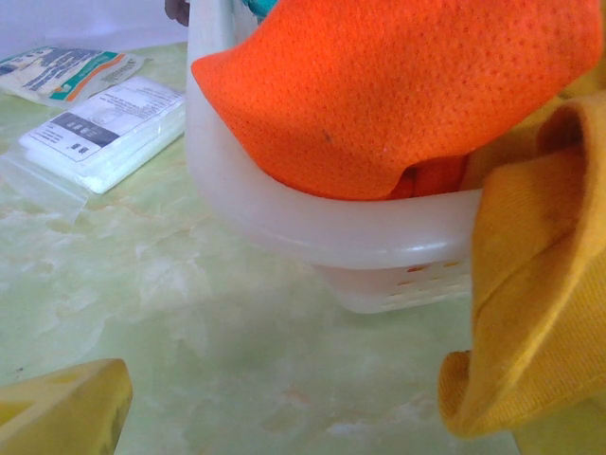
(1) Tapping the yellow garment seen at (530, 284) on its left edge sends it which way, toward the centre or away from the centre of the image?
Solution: away from the centre
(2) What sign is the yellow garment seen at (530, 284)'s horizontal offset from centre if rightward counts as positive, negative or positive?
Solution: positive
